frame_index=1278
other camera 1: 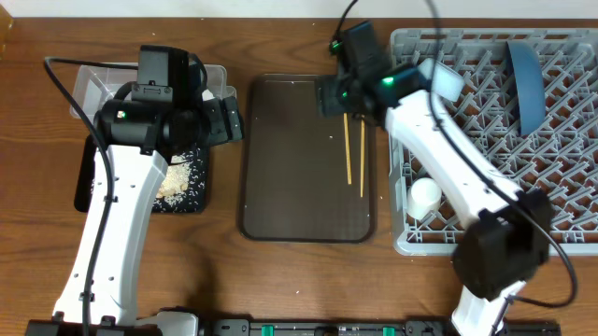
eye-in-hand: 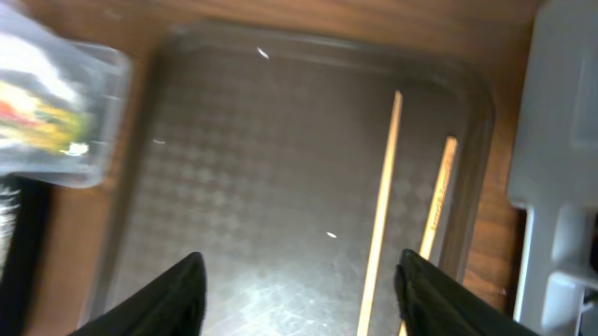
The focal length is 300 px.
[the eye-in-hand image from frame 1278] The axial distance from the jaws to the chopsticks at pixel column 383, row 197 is 140mm.
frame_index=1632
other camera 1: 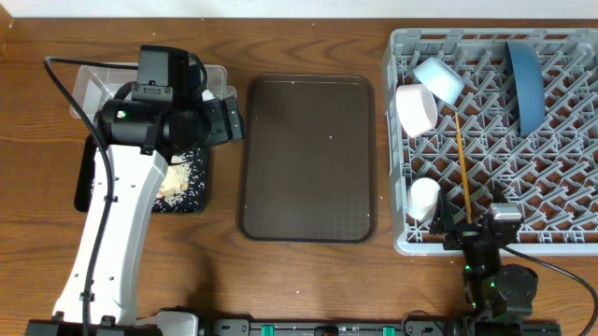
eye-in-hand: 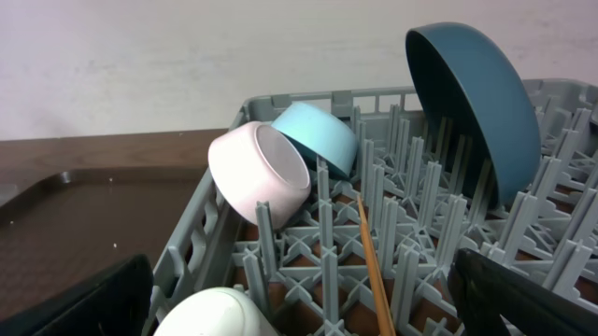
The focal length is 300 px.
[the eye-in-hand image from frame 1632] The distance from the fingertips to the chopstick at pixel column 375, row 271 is 192mm.
